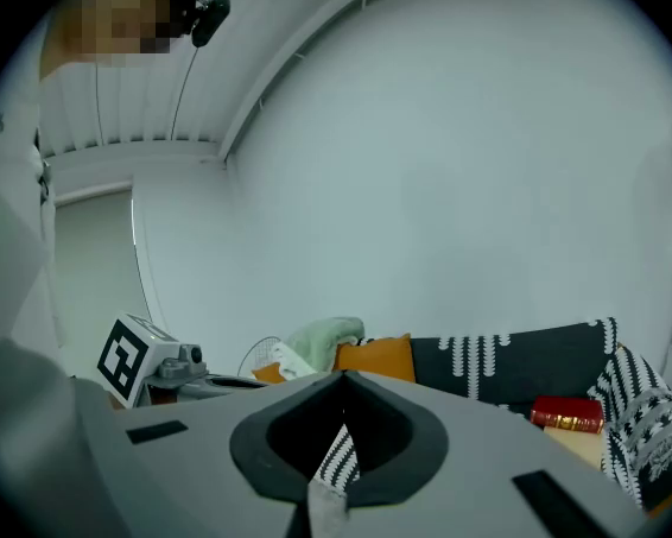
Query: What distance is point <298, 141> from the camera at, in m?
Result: 1.132 meters
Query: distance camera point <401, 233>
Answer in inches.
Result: 31.6 inches
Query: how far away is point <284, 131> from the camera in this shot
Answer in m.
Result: 1.216 meters
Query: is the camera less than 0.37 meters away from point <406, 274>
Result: Nope
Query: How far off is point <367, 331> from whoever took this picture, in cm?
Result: 101.8 centimeters
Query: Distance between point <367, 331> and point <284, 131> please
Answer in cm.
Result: 159.4 centimeters
